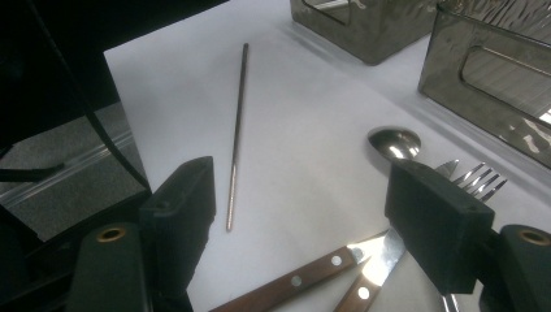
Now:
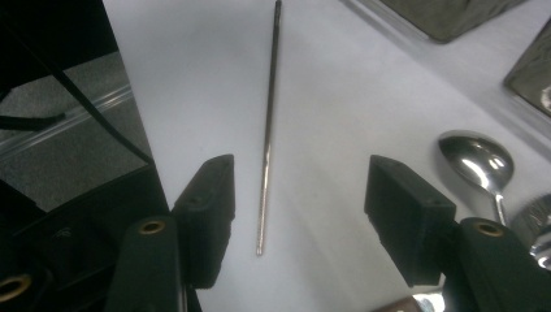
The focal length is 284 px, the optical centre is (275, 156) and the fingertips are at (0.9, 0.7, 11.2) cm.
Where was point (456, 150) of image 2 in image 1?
[382, 140]
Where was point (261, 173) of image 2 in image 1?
[231, 171]
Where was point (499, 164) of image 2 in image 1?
[415, 148]
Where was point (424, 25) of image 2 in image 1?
[358, 53]
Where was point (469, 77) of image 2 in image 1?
[394, 87]
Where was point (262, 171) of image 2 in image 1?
[232, 169]
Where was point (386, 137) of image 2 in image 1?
[329, 135]
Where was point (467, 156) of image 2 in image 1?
[393, 144]
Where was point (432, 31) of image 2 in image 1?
[364, 57]
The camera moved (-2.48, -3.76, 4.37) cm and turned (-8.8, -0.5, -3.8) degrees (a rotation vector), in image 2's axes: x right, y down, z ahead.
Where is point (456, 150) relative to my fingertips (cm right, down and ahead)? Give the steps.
Match in image 1: (382, 140)
Lens distortion: small
With the camera's turn undone = (382, 140) rotated by (8.8, 0.5, 3.8) degrees = (389, 103)
Parallax in x = 389 − 456 = -67 px
Pixels from centre = 389 − 275 = 114 px
Depth = (focal length × move right − pixels from centre × move ahead) ÷ parallax = (284 × (-2.48) − 114 × 4.37) ÷ (-67) = (-704.32 − 498.18) ÷ (-67) = -1202.5 ÷ (-67) = 17.9 cm
Right of the camera ≈ 11.6 cm
Down from the camera ≈ -0.4 cm
From the fingertips = (right, down, depth) − fingertips = (11.6, -0.4, 17.9) − (0.9, 0.7, 11.2) = (10.7, -1.1, 6.7) cm
If I closed now, would that point be between the fingertips? no
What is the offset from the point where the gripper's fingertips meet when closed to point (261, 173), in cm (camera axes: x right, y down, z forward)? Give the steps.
Match in image 1: (231, 171)
Lens distortion: small
With the camera's turn undone = (231, 171) rotated by (8.8, 0.5, 3.8) degrees = (234, 124)
Parallax in y = 124 − 173 = -49 px
Pixels from centre = 124 − 156 = -32 px
Depth = (focal length × move down − pixels from centre × move ahead) ÷ parallax = (284 × (-3.76) − (-32) × 4.37) ÷ (-49) = (-1067.84 − (-139.84)) ÷ (-49) = -928 ÷ (-49) = 18.9 cm
Right of the camera = (x − centre x) × depth ÷ focal length = (261 − 275) × 18.9 ÷ 284 = -0.9 cm
Down from the camera = (y − centre y) × depth ÷ focal length = (173 − 156) × 18.9 ÷ 284 = 1.1 cm
From the fingertips = (right, down, depth) − fingertips = (-0.9, 1.1, 18.9) − (0.9, 0.7, 11.2) = (-1.8, 0.4, 7.7) cm
If I closed now, would that point be between the fingertips? no
